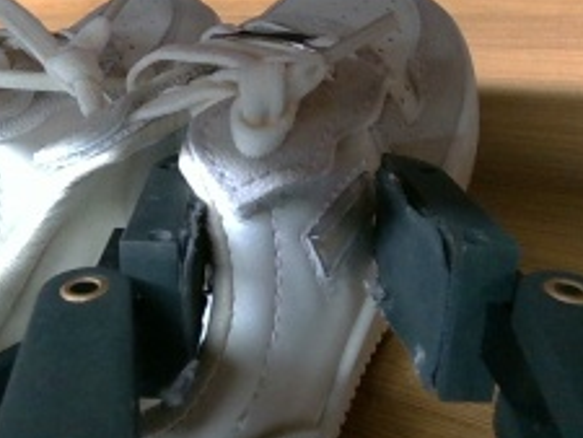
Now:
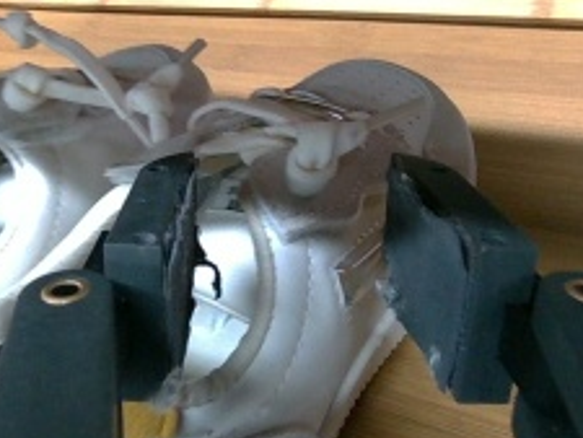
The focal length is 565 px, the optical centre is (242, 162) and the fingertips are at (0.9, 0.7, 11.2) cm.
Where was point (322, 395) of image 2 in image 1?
[319, 387]
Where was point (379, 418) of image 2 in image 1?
[390, 409]
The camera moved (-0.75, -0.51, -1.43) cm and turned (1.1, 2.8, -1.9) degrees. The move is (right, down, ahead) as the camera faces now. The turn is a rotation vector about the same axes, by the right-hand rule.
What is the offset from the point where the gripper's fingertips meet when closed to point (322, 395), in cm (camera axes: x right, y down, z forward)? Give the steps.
Match in image 1: (319, 387)
Lens distortion: small
Without the rotation = (319, 387) rotated by (-1.1, -2.8, 1.9) degrees = (284, 400)
Disparity in x = 284 - 322 = -38 px
Pixels from centre = 284 - 242 = 42 px
Depth = (focal length * move right - pixels from centre * move ahead) / disparity = (565 * (-0.75) - 42 * (-1.43)) / (-38) = (-423.75 - (-60.06)) / (-38) = -363.69 / (-38) = 9.6 cm
Right of the camera = (x - centre x) * depth / focal length = (322 - 242) * 9.6 / 565 = 1.4 cm
Down from the camera = (y - centre y) * depth / focal length = (395 - 162) * 9.6 / 565 = 4.0 cm
Offset = (right, down, depth) - fingertips = (1.4, 4.0, 9.6) - (0.9, 0.7, 11.2) = (0.5, 3.3, -1.6) cm
If I closed now, would that point be between the fingertips? no
